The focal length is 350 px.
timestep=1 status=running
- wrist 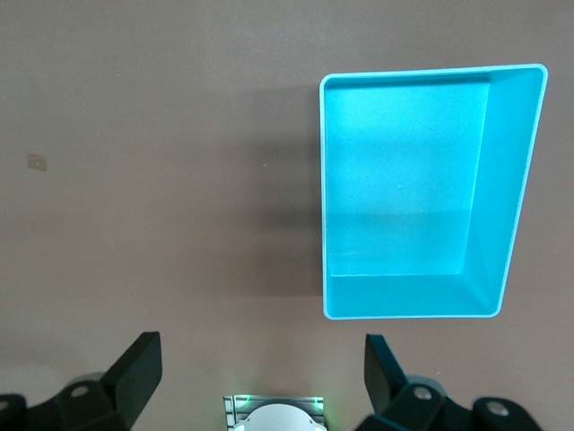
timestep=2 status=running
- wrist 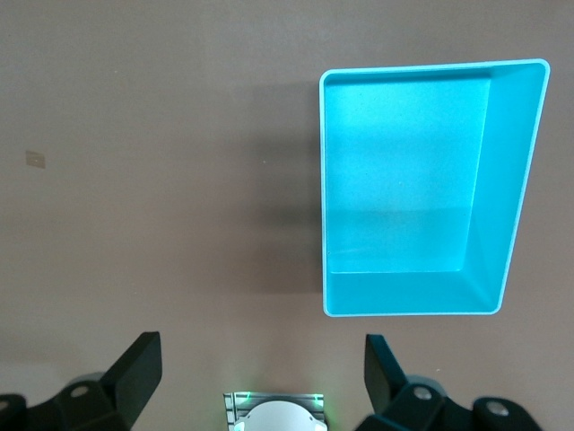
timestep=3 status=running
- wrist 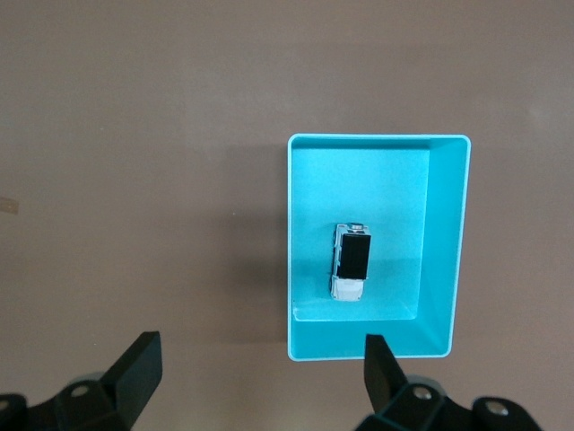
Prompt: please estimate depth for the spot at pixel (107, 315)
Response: 0.580 m

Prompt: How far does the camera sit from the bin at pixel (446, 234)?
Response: 0.508 m

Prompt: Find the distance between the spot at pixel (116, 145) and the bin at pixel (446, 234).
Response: 0.517 m

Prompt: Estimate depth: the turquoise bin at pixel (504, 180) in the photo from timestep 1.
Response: 0.440 m

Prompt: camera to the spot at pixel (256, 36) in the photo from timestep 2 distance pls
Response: 0.454 m

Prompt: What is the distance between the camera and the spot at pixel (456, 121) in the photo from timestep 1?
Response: 0.480 m

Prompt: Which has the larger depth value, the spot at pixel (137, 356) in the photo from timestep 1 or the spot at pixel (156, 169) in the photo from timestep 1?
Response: the spot at pixel (156, 169) in the photo from timestep 1

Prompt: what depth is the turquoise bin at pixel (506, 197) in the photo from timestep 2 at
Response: 0.438 m

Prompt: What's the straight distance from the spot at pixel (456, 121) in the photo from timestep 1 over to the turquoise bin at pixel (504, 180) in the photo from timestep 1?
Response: 0.104 m

